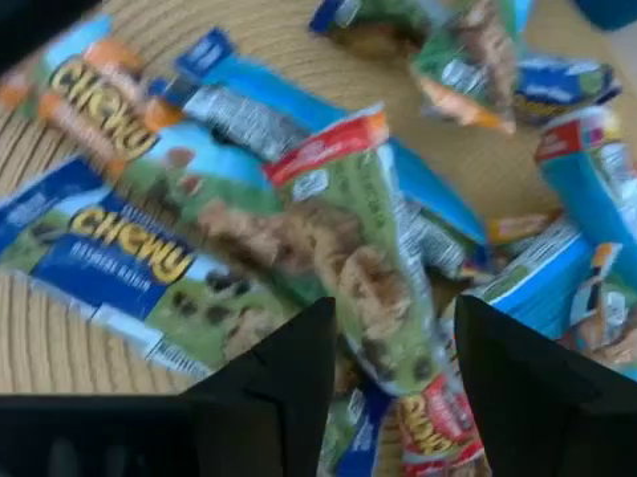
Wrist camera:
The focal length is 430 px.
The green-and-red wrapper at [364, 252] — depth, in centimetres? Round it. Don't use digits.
thirteen centimetres
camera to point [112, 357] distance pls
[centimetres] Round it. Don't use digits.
fourteen centimetres
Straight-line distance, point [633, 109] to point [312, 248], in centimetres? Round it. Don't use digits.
twenty-one centimetres
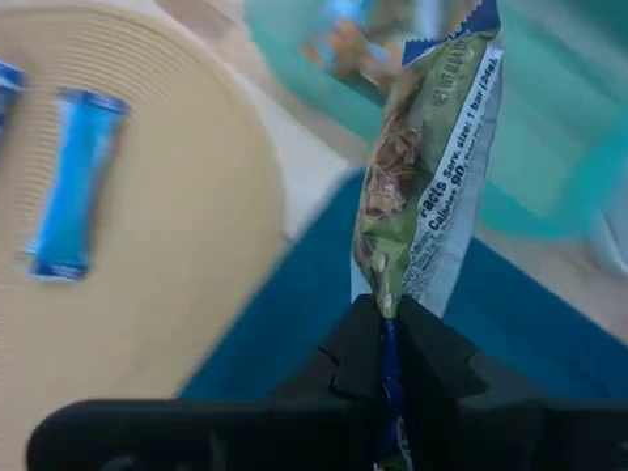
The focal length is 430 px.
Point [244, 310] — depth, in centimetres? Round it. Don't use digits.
twenty-nine centimetres
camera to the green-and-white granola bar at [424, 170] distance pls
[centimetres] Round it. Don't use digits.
ten centimetres
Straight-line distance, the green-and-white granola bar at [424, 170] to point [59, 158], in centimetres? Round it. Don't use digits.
twenty-nine centimetres
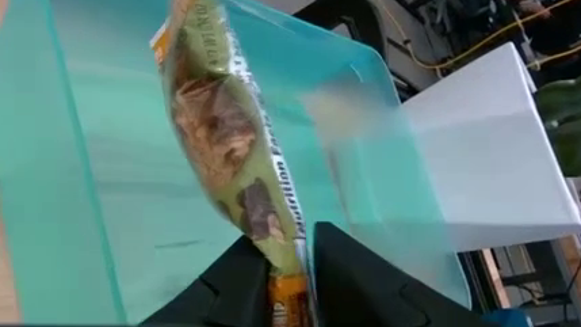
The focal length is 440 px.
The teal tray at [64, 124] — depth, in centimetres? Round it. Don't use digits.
eleven centimetres
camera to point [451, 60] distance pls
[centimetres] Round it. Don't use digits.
four hundred fourteen centimetres
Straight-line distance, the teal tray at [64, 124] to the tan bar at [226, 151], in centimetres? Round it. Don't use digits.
five centimetres
